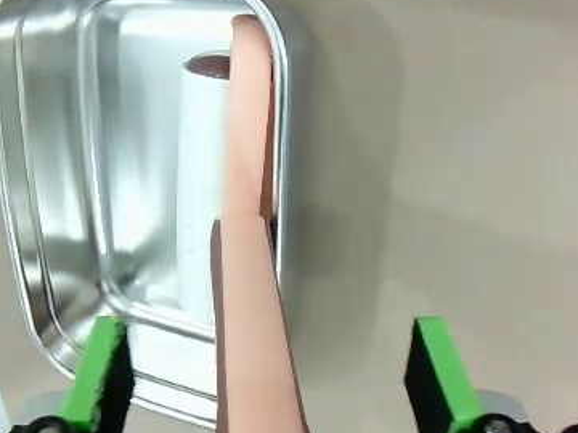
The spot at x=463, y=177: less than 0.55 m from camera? Yes.
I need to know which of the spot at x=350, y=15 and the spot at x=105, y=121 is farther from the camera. spot at x=105, y=121
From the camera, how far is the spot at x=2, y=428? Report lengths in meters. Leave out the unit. 0.623
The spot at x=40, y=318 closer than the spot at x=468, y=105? No.
